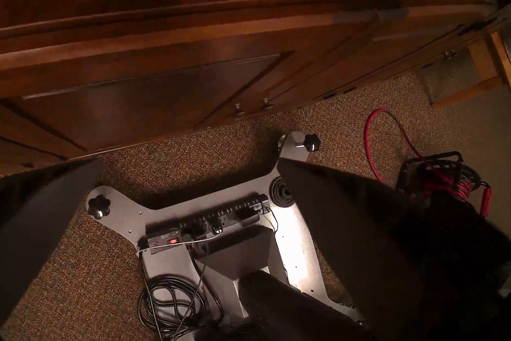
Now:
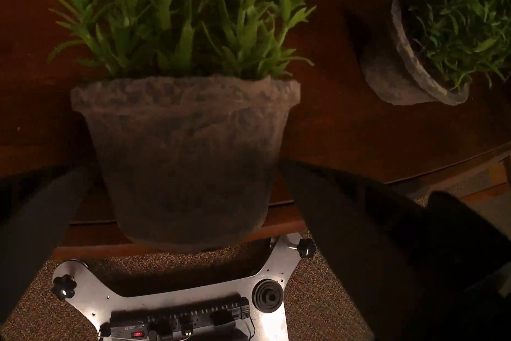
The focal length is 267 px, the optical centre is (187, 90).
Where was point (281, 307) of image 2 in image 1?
[297, 200]
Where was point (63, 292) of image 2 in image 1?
[99, 213]
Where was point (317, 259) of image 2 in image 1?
[323, 158]
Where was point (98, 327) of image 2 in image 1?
[135, 243]
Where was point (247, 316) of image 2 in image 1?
[268, 210]
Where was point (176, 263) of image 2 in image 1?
[196, 175]
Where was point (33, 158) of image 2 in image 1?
out of view
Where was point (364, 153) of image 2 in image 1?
out of view
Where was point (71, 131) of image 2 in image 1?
out of view
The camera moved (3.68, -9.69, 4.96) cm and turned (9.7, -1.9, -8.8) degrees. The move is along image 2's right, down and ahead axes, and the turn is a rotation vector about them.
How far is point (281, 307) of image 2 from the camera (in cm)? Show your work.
Match in image 1: (297, 200)
Lens distortion: too large to triangulate
Estimated depth ≈ 70.0 cm
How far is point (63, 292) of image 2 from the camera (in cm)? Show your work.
Match in image 1: (99, 213)
Lens distortion: too large to triangulate
Estimated depth ≈ 54.1 cm
